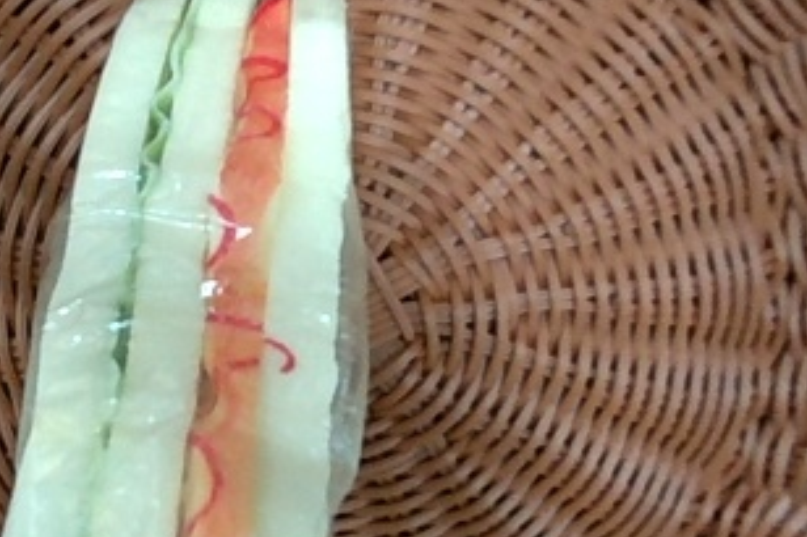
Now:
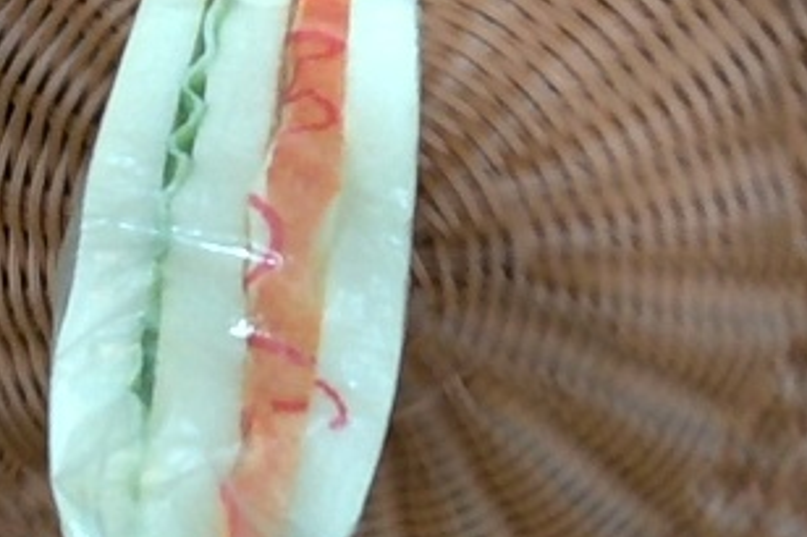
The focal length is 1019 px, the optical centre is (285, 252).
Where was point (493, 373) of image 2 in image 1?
[473, 427]
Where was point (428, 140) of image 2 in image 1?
[416, 197]
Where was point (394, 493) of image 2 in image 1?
out of view
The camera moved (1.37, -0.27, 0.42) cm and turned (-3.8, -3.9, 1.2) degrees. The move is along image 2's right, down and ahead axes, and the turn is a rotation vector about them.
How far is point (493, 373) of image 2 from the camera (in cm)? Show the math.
In image 1: (473, 427)
Lens distortion: small
With the camera's turn undone = (473, 427) rotated by (3.8, 3.9, -1.2) degrees = (547, 355)
Shift in x = 547 - 493 = 54 px
Pixels from centre = 547 - 285 = 262 px
Depth = (focal length * move right - pixels from centre * move ahead) / shift = (1019 * 1.37 - 262 * 0.42) / 54 = (1396.03 - 110.04) / 54 = 1285.99 / 54 = 23.8 cm
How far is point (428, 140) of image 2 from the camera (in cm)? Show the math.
In image 1: (416, 197)
Lens distortion: small
With the camera's turn undone = (416, 197) rotated by (3.8, 3.9, -1.2) degrees = (486, 124)
Shift in x = 486 - 428 = 58 px
Pixels from centre = 486 - 285 = 201 px
Depth = (focal length * move right - pixels from centre * move ahead) / shift = (1019 * 1.37 - 201 * 0.42) / 58 = (1396.03 - 84.42) / 58 = 1311.61 / 58 = 22.6 cm
